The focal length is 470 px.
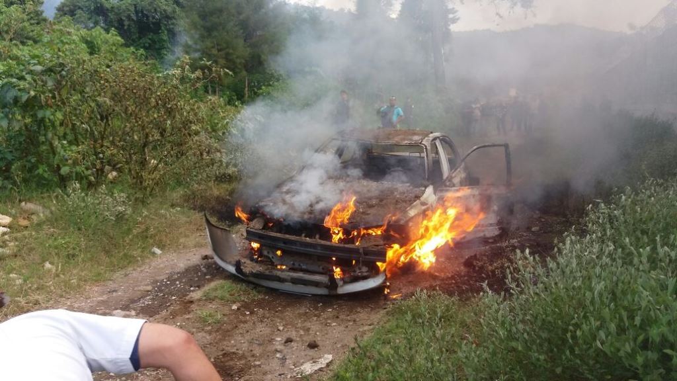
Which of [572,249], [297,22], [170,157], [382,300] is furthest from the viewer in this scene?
[297,22]

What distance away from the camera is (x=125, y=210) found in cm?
699

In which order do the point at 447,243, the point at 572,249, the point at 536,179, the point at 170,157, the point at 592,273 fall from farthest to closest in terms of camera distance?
the point at 536,179 → the point at 170,157 → the point at 447,243 → the point at 572,249 → the point at 592,273

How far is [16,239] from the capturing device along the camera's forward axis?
6105 mm

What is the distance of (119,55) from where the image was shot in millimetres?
14039

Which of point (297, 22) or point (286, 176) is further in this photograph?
point (297, 22)

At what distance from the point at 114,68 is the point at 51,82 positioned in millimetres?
1143

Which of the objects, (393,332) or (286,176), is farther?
(286,176)

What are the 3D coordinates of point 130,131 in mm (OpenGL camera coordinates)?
(-3540, 996, -7973)

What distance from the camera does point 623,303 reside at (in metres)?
2.42

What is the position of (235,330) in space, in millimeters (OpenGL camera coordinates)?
(-1031, -1394, -4668)

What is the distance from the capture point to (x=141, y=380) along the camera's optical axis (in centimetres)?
382

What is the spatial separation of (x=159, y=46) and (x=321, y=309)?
20468 millimetres

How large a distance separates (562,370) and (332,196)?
359cm

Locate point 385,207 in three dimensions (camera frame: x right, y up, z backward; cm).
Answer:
(55, -20, -544)

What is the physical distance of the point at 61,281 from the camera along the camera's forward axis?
5.54 meters

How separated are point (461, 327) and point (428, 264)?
1.62 m

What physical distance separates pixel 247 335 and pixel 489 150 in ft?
42.3

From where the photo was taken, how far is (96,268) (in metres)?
5.99

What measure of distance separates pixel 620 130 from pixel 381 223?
935 cm

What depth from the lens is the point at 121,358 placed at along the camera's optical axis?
1439 mm

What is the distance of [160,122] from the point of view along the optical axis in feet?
26.6

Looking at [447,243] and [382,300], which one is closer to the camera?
[382,300]
